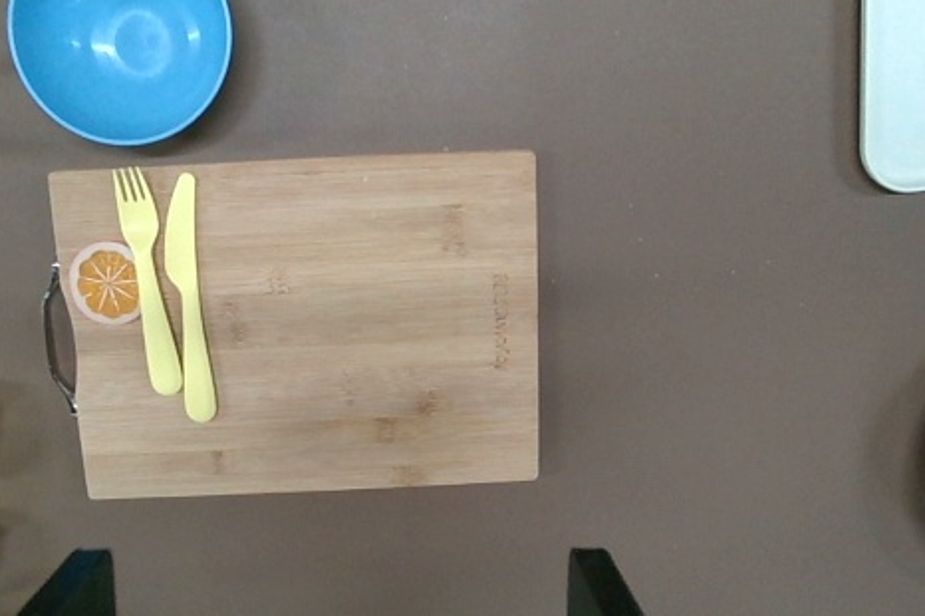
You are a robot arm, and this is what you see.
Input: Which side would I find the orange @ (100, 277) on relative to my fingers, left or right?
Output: left
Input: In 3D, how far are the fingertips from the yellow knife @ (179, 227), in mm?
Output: 389 mm
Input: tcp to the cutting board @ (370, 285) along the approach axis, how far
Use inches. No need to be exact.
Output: 15 in
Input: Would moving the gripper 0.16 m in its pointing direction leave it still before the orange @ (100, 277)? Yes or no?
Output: yes
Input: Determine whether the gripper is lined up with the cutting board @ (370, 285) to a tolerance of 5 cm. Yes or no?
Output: yes
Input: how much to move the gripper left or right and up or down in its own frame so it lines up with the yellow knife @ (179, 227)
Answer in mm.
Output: left: 133 mm, up: 63 mm
